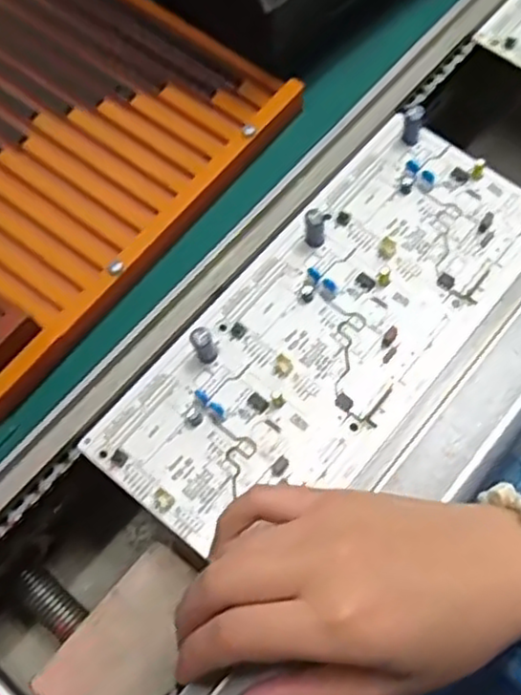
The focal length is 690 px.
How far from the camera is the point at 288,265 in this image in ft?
1.20

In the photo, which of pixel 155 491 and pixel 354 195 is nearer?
pixel 155 491

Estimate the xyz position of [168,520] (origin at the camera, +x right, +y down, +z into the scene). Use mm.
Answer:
(-41, 79, 313)

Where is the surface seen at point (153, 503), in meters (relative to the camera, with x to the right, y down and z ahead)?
(-0.048, 0.071, 0.314)

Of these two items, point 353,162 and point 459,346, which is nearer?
point 459,346

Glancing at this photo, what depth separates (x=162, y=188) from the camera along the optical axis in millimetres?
364

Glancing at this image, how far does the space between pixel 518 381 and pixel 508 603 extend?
4.38 inches

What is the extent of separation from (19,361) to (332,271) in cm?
15.8

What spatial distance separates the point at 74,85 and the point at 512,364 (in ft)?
0.90

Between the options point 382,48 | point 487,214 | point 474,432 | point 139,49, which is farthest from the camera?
point 382,48

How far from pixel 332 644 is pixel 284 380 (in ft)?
0.47

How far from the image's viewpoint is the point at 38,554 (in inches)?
15.64

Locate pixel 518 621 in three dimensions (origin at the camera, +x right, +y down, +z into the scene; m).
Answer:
(0.096, 0.102, 0.242)

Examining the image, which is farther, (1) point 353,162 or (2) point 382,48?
(2) point 382,48

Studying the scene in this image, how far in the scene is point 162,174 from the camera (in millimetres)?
368

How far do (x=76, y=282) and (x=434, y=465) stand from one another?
0.19 meters

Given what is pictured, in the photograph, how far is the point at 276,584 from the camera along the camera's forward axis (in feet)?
0.78

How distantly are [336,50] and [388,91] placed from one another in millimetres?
55

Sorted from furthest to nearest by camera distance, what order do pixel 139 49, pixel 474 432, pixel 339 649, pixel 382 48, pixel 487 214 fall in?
pixel 382 48 > pixel 139 49 > pixel 487 214 > pixel 474 432 > pixel 339 649

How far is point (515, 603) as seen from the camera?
241 mm

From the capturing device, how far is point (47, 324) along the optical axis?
0.33 meters

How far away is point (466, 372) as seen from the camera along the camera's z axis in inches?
12.65

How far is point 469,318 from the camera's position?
0.34m
